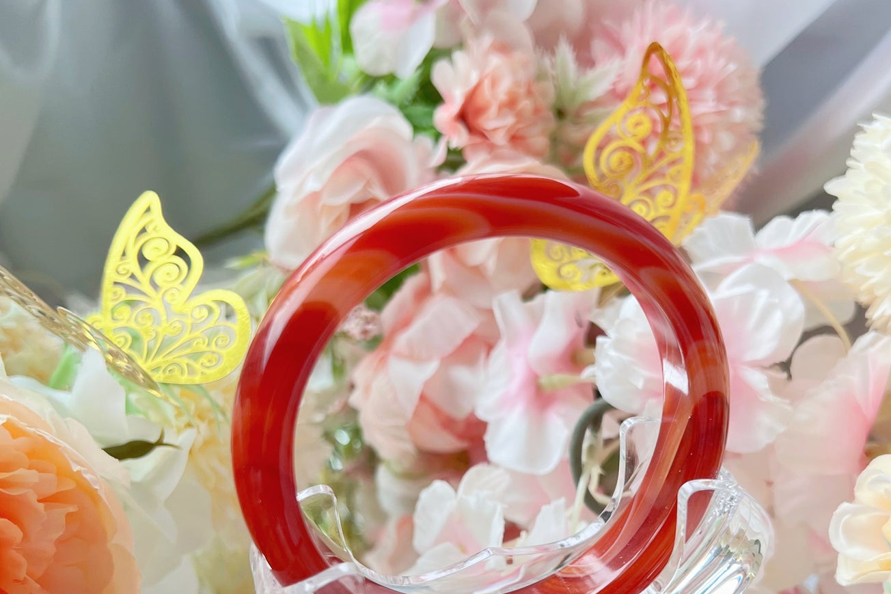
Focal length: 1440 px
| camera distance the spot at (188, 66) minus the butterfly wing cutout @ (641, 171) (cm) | 8.8 |
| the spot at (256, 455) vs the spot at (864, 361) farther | spot at (864, 361) |
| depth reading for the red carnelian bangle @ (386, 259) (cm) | 20.7 |
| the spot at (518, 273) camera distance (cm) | 28.5 |
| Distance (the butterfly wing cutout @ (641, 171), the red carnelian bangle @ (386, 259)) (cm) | 8.0 |
